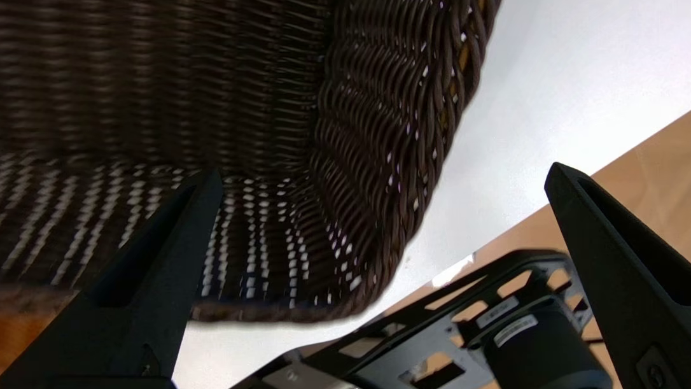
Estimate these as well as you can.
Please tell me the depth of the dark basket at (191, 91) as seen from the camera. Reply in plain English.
The dark basket at (191, 91) has a depth from the camera of 9.3 inches.
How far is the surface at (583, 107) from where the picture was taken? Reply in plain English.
Along the camera's viewing axis, the surface at (583, 107) is 12.9 inches out.
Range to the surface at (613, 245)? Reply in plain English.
The depth at the surface at (613, 245) is 3.6 inches.
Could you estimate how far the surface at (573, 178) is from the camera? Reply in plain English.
The surface at (573, 178) lies at roughly 4.4 inches from the camera.
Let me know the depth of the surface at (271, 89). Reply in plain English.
Measured from the camera, the surface at (271, 89) is 9.6 inches away.
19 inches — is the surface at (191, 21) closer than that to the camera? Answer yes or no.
yes
